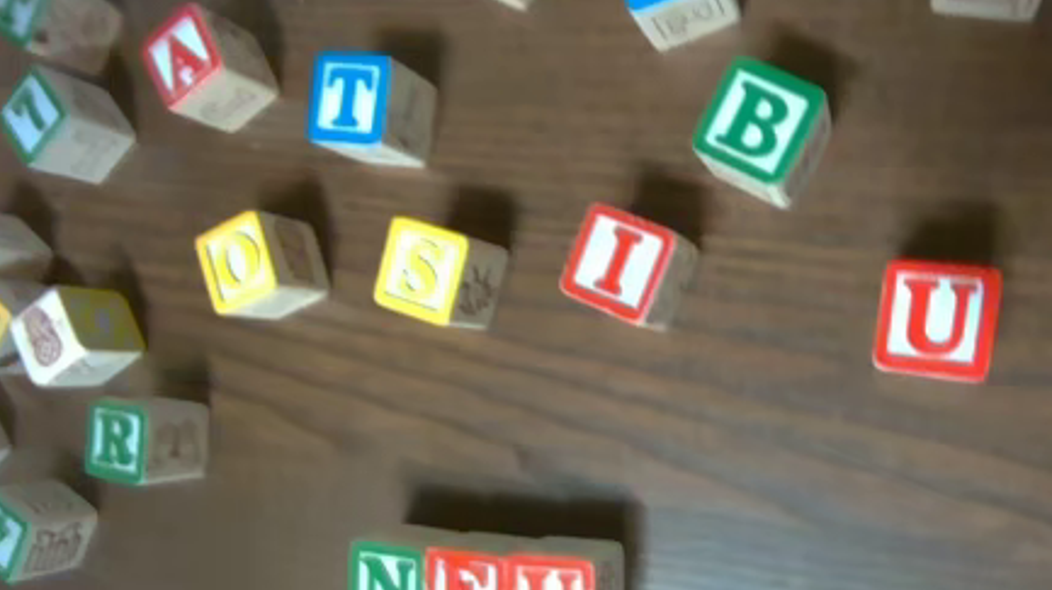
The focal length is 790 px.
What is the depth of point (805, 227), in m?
0.25
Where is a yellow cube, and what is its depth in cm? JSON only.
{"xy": [445, 268], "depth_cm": 25.7}
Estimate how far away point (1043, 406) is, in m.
0.23
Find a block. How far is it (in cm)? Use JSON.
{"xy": [61, 120], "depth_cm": 30.4}
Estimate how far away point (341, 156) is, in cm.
30.2
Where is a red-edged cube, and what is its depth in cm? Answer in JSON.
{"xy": [936, 295], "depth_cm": 21.3}
